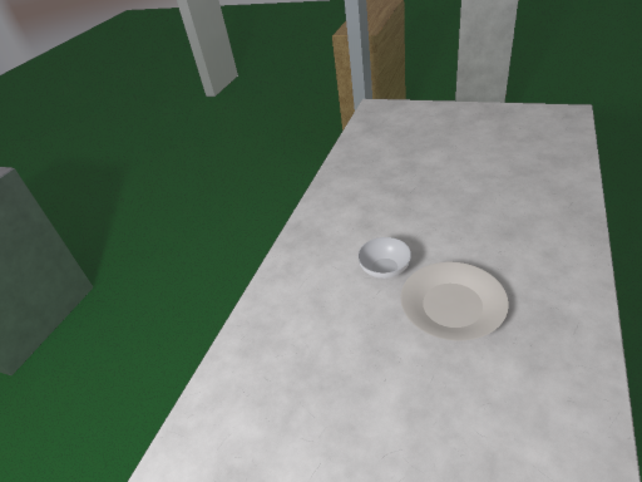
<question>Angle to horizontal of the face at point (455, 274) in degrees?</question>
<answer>25 degrees</answer>
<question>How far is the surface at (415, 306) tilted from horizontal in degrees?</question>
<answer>25 degrees</answer>
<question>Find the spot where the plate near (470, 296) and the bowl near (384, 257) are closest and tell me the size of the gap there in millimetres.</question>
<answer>15 millimetres</answer>
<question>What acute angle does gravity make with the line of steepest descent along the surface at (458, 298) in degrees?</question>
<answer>90 degrees</answer>
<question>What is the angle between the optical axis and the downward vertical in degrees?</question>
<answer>49 degrees</answer>
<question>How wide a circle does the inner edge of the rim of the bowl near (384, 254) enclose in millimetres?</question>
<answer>94 millimetres</answer>
